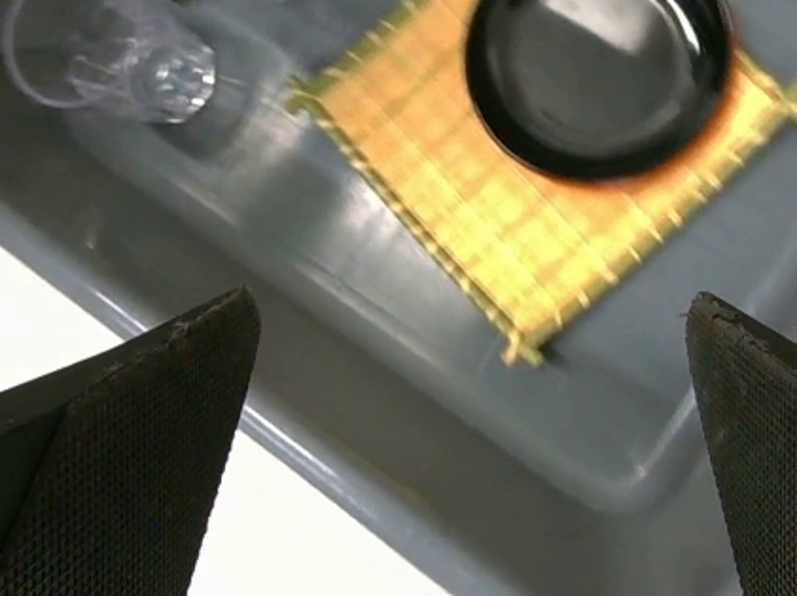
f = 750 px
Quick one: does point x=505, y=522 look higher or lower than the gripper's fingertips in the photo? lower
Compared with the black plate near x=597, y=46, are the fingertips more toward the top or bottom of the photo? bottom
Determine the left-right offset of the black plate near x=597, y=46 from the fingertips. right 6.1 cm
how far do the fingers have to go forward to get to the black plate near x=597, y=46 roughly 27.0 cm
